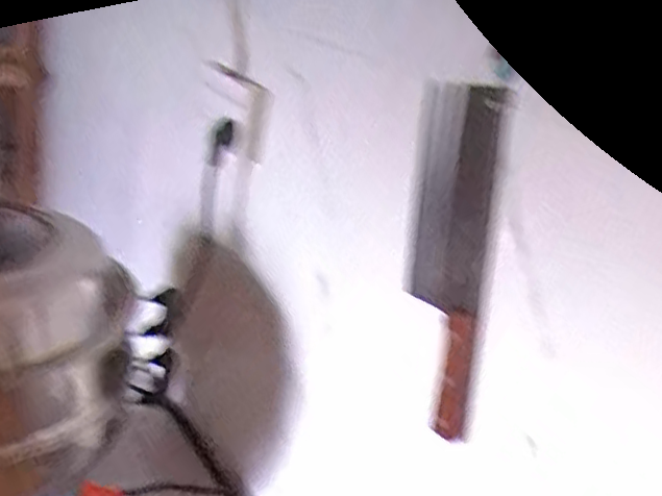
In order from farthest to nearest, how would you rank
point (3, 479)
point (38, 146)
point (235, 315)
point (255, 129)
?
point (38, 146) > point (235, 315) > point (255, 129) > point (3, 479)

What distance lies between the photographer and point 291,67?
70.4 cm

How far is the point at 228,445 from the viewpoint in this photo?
0.962 meters

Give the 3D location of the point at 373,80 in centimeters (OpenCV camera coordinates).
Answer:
(4.6, -17.9, 73.9)

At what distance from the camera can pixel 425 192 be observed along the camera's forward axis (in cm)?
61.5

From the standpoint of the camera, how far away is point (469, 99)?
0.573 metres

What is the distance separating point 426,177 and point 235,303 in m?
0.451

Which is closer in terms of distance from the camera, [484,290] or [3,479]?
[484,290]

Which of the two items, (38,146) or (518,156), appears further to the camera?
(38,146)

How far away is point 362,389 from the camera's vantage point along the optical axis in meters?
0.871

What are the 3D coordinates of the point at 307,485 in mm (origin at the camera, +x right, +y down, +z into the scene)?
(-31, 304, 885)

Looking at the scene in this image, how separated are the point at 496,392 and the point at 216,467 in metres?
0.512

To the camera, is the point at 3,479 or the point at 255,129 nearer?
the point at 3,479

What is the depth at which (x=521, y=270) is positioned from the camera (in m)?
0.548

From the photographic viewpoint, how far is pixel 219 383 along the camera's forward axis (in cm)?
102.0

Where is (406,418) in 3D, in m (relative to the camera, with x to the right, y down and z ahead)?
(0.093, 0.212, 0.860)

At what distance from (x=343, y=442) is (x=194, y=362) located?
0.869 feet

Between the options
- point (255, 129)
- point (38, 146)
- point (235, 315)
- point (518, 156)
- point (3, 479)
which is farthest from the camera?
point (38, 146)

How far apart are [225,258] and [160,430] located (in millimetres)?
234

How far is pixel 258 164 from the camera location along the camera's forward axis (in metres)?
0.858

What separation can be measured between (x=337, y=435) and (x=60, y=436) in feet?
1.103

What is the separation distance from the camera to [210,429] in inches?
36.48

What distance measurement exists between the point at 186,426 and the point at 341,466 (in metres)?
0.207
